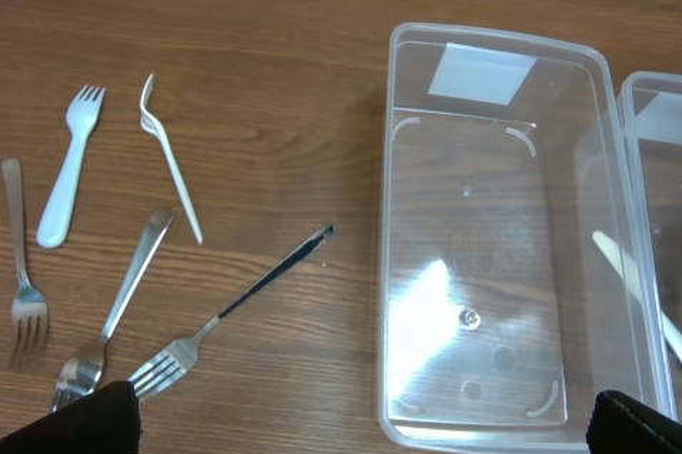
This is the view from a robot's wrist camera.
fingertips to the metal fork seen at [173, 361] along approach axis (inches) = 8.0
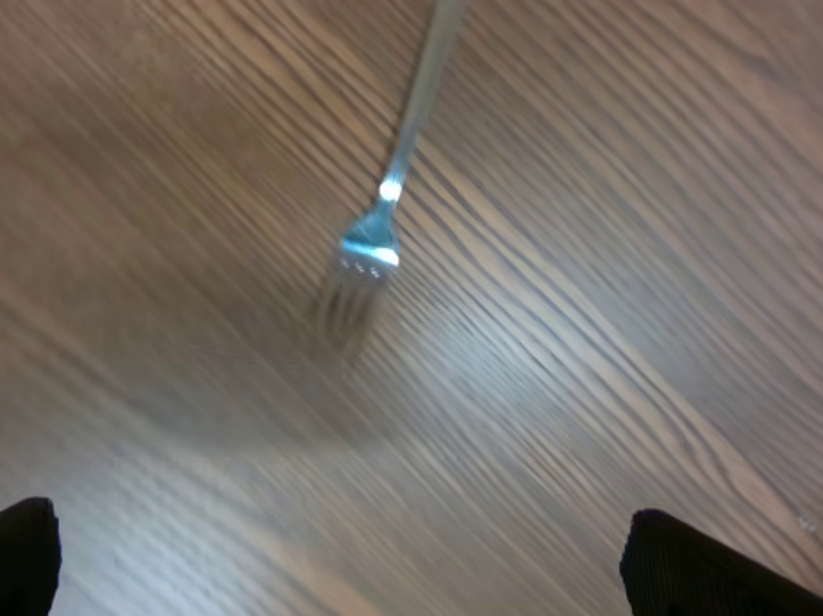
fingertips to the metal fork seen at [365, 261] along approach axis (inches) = 6.2
